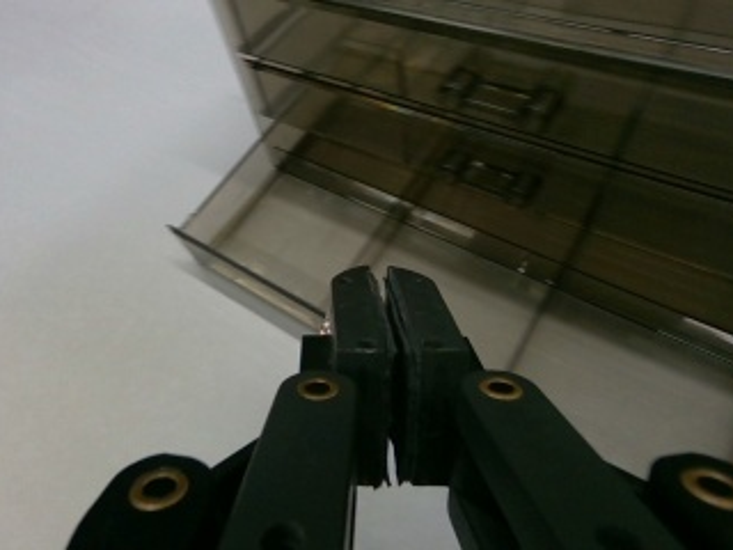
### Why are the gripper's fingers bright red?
They aren't red; they're black.

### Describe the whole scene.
A gripper reaches in from the bottom of the photo towards a see-through, smoky-tinted set of drawers. The bottom drawer is pulled open and looks empty. Everything sits on a plain, pale surface.

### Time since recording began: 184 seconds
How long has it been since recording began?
It has been 184 seconds since recording began.

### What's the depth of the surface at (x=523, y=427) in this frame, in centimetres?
Depth: 6.4 cm.

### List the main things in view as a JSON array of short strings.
["black gripper", "clear drawer unit", "open drawer", "drawer handles", "pale surface"]

